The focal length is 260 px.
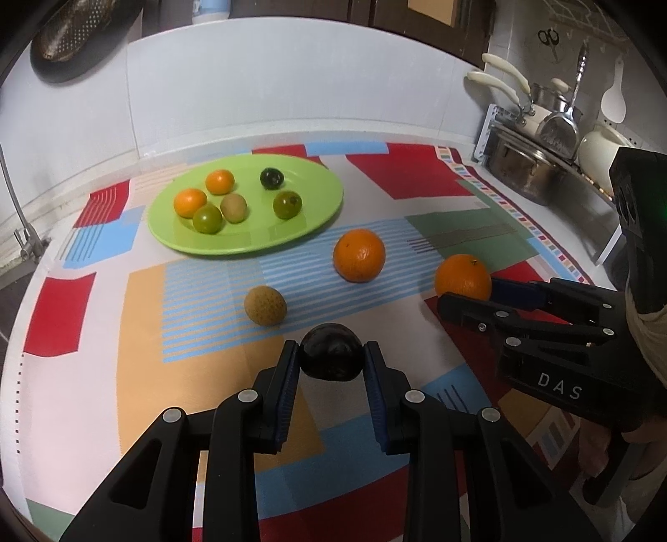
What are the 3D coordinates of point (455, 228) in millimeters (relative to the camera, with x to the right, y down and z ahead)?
(148, -53, 283)

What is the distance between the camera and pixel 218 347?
15.0 cm

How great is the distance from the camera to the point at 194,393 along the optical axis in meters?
0.12

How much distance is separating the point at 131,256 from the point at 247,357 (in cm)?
17.3

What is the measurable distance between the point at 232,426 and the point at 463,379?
5.99 inches

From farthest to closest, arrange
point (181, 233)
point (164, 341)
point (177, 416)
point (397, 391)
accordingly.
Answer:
point (181, 233)
point (164, 341)
point (397, 391)
point (177, 416)

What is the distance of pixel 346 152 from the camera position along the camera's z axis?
1.330 ft

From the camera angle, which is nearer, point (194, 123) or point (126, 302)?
point (126, 302)

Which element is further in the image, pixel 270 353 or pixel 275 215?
pixel 275 215

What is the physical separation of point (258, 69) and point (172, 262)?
31.0cm

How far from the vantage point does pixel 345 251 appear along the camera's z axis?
0.18 metres

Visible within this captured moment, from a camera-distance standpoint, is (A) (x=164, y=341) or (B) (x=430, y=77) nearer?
(A) (x=164, y=341)

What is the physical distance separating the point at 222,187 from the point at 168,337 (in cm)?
18.5

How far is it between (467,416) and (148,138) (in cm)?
47.2

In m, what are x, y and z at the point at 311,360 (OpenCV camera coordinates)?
(-0.009, 0.037, 0.103)

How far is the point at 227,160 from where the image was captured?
1.043ft

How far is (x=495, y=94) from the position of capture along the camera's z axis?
17.02 inches

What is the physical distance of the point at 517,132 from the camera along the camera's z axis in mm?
398

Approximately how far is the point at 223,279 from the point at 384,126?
414 mm

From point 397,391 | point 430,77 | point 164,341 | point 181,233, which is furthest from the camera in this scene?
point 430,77

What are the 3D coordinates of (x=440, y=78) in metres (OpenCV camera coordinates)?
(0.216, -0.395, 0.380)

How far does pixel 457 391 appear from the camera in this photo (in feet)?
0.47

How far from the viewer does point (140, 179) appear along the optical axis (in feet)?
0.96
